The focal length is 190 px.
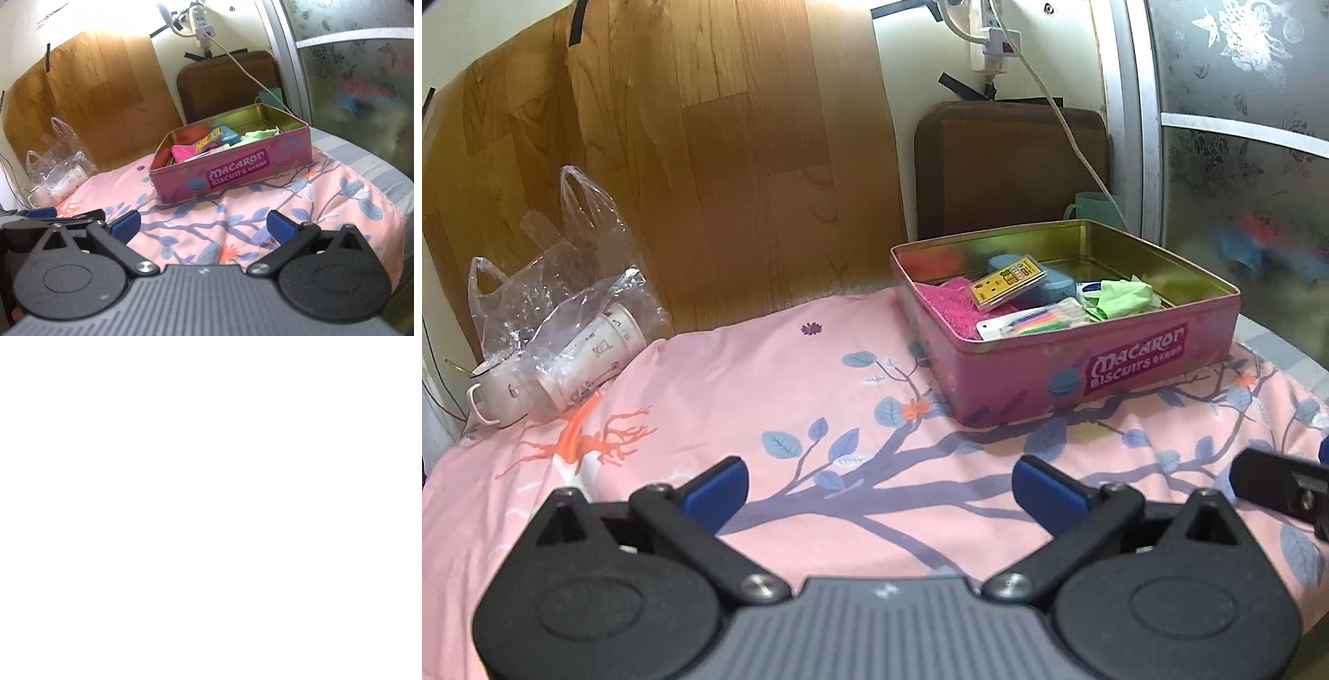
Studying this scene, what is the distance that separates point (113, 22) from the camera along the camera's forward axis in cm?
48.0

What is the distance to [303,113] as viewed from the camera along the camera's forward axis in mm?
650

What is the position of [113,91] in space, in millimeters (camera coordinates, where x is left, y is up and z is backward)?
(297, 248, -570)

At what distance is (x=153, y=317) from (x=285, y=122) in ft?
1.523

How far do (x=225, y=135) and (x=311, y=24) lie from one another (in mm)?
450

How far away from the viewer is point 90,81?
21.40 inches

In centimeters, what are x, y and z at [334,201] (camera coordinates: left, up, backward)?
(-18.8, -5.1, -22.3)

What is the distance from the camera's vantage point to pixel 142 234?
29.2 centimetres

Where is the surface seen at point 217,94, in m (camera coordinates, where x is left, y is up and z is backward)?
(-0.050, 0.239, -0.620)

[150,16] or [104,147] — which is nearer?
[150,16]

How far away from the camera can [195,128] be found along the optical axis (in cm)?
60.3

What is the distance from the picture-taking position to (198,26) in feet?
1.567

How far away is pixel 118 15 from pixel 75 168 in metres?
0.570

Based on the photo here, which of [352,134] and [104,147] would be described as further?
[104,147]

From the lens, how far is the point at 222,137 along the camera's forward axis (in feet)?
1.536

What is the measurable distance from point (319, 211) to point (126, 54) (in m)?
0.670

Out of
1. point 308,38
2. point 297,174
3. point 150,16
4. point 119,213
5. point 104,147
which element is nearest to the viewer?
point 297,174

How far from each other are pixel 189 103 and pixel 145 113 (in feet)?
0.499

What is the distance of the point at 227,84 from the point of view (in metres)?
0.610

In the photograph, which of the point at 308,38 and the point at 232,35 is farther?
the point at 232,35

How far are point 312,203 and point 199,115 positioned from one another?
495 mm

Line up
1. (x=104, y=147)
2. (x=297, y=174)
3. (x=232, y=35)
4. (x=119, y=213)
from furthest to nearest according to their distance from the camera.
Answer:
(x=104, y=147) → (x=232, y=35) → (x=119, y=213) → (x=297, y=174)

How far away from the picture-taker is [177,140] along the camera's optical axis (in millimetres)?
616
